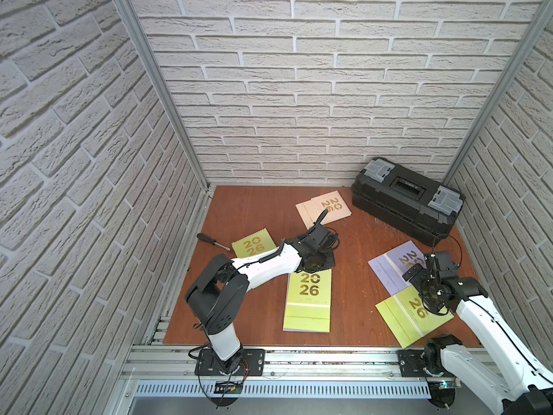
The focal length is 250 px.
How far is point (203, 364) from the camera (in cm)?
74.7
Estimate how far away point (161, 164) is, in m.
0.914
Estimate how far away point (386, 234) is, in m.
1.057
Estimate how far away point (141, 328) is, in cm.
82.7
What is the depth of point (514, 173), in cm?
83.8
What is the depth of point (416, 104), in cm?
96.5
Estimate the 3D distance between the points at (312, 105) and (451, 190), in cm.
63.3
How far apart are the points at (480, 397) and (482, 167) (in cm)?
80.4
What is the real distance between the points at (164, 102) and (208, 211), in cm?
46.0
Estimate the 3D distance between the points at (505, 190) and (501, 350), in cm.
62.5
